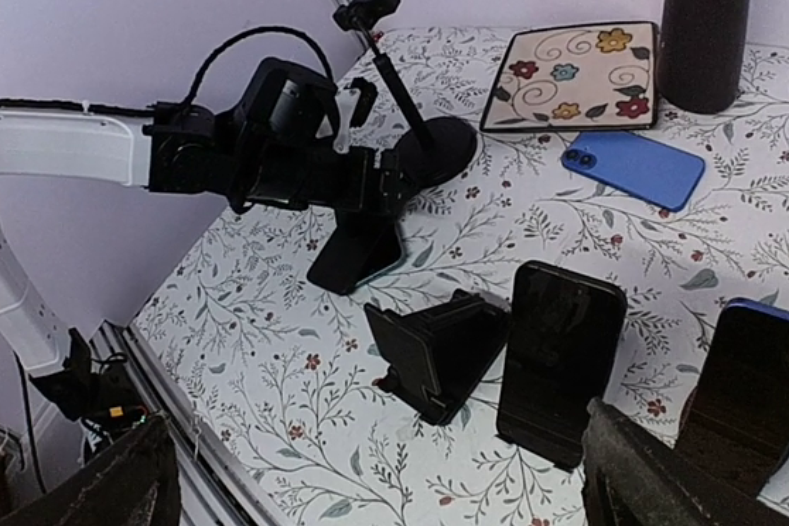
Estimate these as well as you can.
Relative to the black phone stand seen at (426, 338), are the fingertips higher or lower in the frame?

The fingertips are lower in the frame.

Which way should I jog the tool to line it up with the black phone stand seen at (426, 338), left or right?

Looks like right.

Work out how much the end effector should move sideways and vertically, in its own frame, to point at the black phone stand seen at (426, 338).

It's 0.035 metres to the right and 0.134 metres down.

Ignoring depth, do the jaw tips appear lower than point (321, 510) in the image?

No.

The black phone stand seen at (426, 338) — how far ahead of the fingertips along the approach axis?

Roughly 0.184 metres ahead of the tips.

